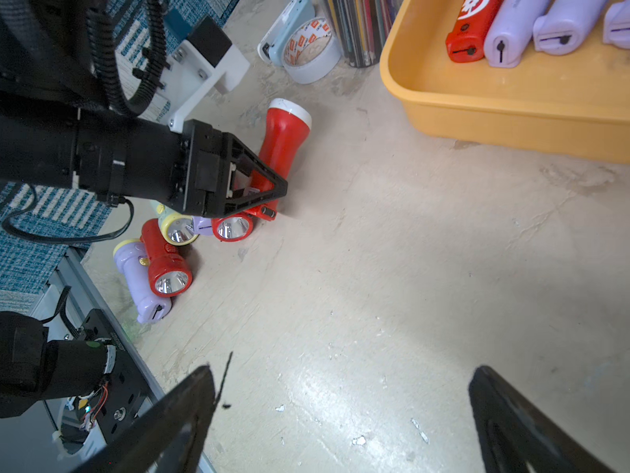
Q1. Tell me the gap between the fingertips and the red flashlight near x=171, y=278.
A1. around 327 millimetres

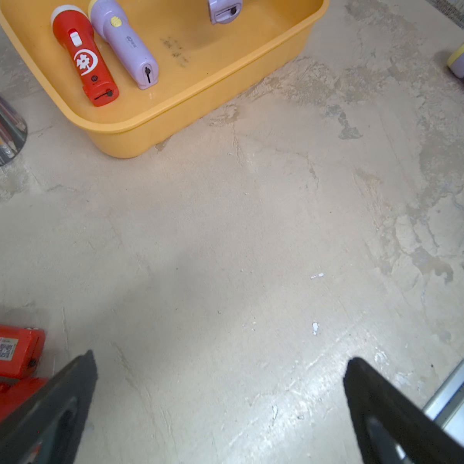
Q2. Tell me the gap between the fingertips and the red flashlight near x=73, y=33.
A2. around 388 millimetres

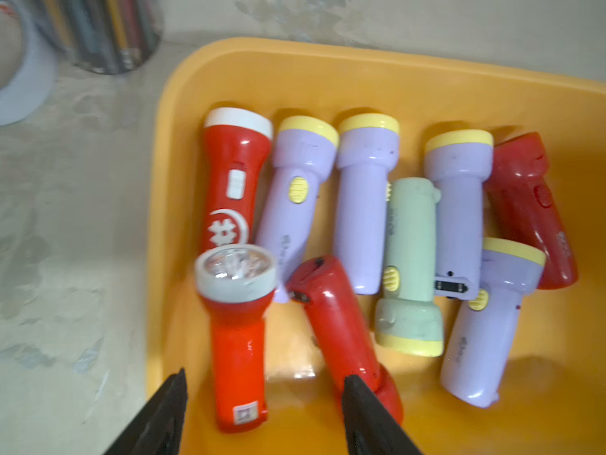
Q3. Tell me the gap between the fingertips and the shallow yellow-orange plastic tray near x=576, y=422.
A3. around 289 millimetres

